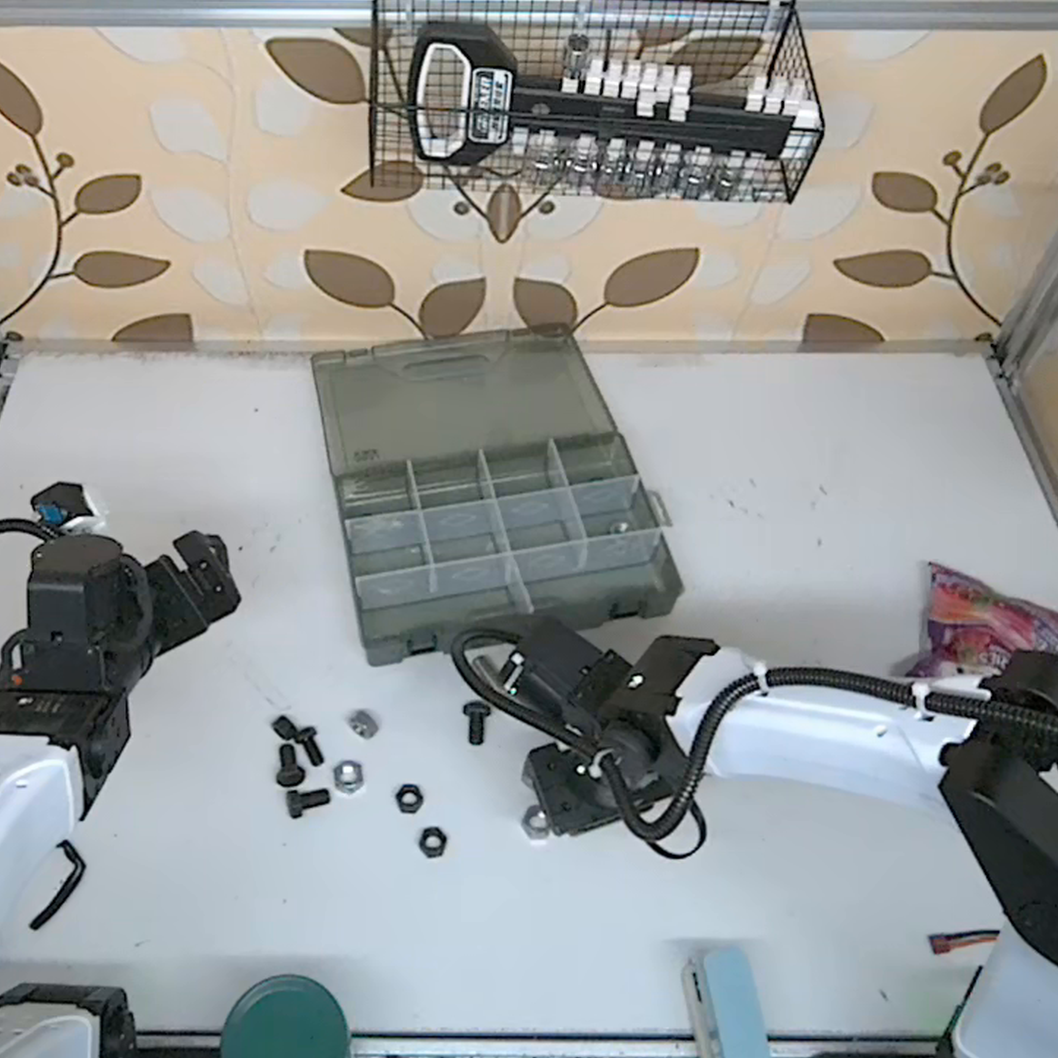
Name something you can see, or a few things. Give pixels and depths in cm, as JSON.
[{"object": "green lid glass jar", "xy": [286, 1047], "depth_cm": 68.6}, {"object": "socket set rail", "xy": [590, 126], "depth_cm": 85.8}]
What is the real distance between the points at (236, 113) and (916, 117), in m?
0.654
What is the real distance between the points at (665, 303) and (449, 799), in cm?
60.9
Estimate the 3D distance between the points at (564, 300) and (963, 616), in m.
0.521
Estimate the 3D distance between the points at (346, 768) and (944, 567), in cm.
59.2
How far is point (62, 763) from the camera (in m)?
0.590
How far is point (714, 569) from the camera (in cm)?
104.5
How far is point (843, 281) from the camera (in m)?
1.193
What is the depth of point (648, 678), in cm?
66.6
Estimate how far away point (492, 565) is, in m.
1.011
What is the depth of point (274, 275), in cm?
119.0
